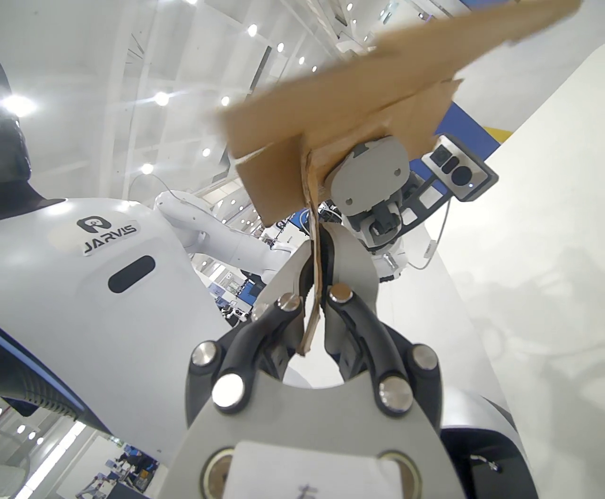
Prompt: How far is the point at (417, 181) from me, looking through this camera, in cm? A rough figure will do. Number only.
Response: 25

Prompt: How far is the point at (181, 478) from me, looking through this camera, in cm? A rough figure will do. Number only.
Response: 4

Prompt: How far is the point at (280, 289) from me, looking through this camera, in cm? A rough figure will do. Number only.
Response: 9

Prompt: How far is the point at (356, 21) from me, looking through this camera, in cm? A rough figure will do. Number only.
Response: 570

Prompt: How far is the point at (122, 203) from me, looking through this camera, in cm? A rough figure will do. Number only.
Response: 35

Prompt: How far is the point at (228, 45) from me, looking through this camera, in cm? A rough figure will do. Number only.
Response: 441

